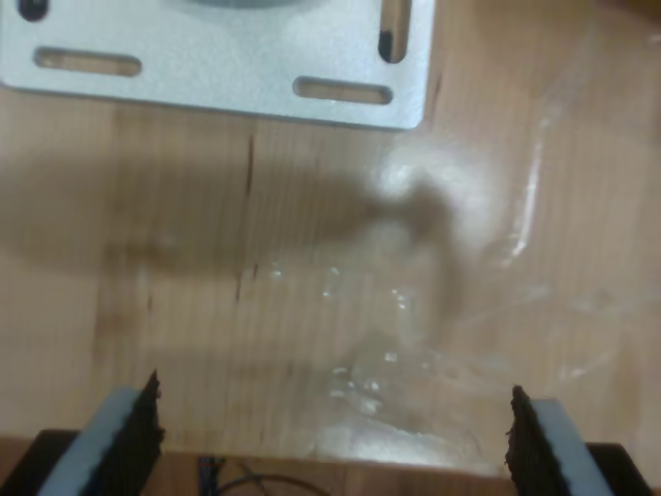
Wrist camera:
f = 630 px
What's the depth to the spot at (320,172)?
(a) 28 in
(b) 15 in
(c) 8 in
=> c
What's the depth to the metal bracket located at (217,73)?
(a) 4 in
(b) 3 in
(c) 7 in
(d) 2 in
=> c
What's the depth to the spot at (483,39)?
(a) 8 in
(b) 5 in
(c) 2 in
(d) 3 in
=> a
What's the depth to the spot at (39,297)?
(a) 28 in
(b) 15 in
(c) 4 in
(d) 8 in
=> d
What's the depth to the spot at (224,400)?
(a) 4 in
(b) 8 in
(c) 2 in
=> b
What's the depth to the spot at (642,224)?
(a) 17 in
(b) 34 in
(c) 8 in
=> c
